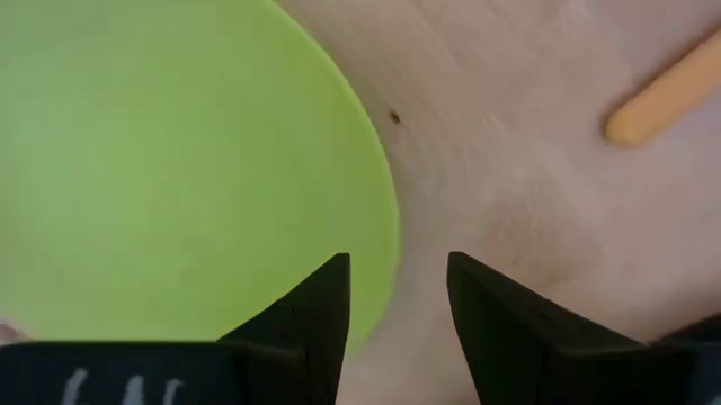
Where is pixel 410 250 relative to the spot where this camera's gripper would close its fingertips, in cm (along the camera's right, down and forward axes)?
(1.6, 0.6, 8.7)

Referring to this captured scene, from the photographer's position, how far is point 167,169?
0.603 ft

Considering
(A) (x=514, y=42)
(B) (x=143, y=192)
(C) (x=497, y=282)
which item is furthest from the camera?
(B) (x=143, y=192)

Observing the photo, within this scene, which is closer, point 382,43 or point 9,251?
point 382,43

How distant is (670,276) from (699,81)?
0.328ft

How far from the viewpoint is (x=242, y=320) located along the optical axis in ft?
0.743

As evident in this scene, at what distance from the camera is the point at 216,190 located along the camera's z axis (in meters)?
0.186

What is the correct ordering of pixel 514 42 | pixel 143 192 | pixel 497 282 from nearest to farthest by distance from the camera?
pixel 497 282 → pixel 514 42 → pixel 143 192

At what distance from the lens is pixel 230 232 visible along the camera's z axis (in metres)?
0.197

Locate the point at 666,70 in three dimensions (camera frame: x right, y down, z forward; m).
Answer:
(0.122, -0.054, 0.144)

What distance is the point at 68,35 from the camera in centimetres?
16.1

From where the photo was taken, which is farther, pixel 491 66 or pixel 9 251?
pixel 9 251

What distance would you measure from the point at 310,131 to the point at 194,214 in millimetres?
82

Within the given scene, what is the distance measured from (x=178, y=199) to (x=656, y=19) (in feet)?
0.741

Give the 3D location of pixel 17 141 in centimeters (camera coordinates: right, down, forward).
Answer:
(-18.1, -3.4, 18.9)

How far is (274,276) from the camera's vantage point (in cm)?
20.7

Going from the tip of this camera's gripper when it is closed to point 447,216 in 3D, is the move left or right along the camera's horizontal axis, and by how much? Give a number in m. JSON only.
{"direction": "right", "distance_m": 0.033}

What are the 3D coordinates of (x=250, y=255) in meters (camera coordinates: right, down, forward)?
(-0.062, 0.028, 0.203)

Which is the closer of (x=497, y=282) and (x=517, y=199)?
(x=497, y=282)

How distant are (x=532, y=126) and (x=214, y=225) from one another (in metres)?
0.166

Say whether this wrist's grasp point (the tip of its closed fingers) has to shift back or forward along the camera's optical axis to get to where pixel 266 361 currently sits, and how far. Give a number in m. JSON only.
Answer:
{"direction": "back", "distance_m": 0.069}

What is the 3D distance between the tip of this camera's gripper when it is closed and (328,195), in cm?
7.8

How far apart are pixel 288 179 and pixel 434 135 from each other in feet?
0.237

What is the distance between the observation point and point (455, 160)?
0.171 metres

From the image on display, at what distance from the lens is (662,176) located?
6.44 inches

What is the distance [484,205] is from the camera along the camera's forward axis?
180 mm

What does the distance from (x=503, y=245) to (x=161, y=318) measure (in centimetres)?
21.4
